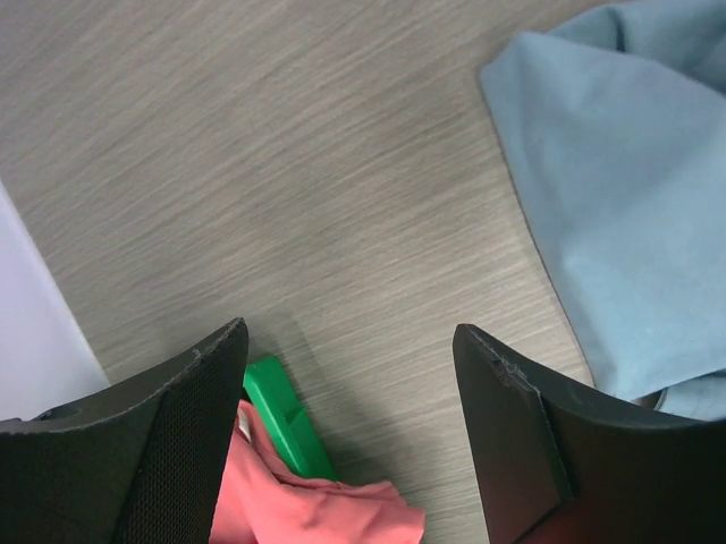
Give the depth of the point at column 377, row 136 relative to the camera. Approximately 0.319 m.
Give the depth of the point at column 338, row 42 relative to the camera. Approximately 0.311 m.
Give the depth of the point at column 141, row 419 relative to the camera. Approximately 0.076 m.
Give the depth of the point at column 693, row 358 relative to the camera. Approximately 0.283 m.
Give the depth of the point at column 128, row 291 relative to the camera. Approximately 0.410 m.
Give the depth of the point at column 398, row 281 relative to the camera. Approximately 0.339 m.
